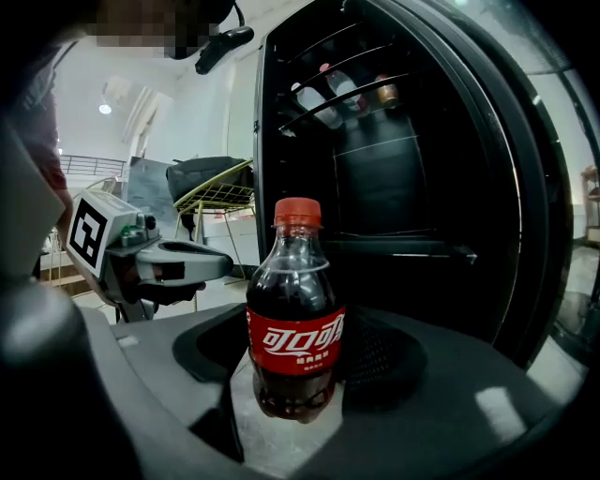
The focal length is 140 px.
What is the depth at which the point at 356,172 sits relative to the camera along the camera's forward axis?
43.0cm

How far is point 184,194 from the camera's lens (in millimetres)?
418

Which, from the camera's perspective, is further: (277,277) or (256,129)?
(256,129)

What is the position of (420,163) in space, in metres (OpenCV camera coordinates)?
(0.345, -0.202, 0.298)

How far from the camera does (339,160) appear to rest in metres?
0.458

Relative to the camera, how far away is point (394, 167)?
13.87 inches

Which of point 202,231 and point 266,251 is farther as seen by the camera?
point 202,231

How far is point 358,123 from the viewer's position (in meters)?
0.396

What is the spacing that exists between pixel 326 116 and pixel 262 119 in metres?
0.266

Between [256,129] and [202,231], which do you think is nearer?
[256,129]

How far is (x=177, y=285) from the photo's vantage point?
11.3 cm

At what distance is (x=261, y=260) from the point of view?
278 millimetres

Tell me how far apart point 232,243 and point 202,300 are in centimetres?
39.7

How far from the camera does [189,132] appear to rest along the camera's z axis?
1020 mm

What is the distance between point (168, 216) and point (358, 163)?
1057 mm

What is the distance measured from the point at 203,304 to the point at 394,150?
3.098 ft

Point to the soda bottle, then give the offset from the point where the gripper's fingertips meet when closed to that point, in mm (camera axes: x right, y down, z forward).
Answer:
(295, 323), offset (6, -15, -52)

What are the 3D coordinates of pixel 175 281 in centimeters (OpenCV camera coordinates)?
(-12.0, 4.6, 11.1)

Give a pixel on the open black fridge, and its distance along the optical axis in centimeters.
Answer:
[394, 179], 35.9 centimeters
